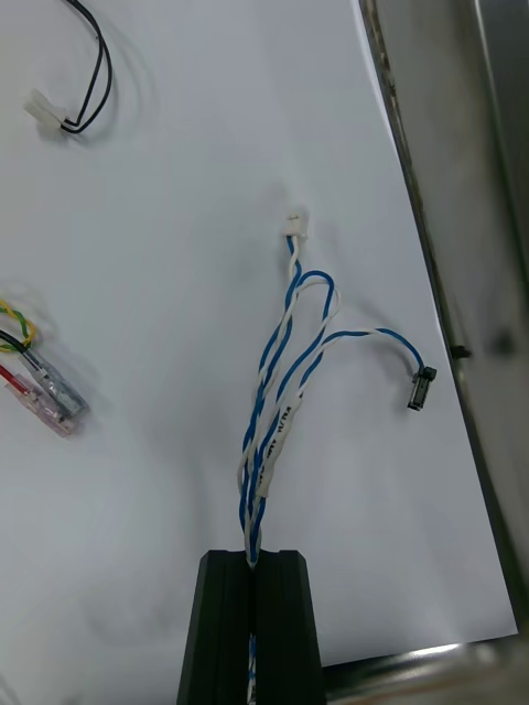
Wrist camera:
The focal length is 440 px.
From the lens, the point at (406, 365) is about 12.5 cm away.
The picture puts the point at (314, 387) at a depth of 12.6 cm.
In the depth comparison of the point at (43, 55) and the point at (27, 459), the closer one is the point at (43, 55).
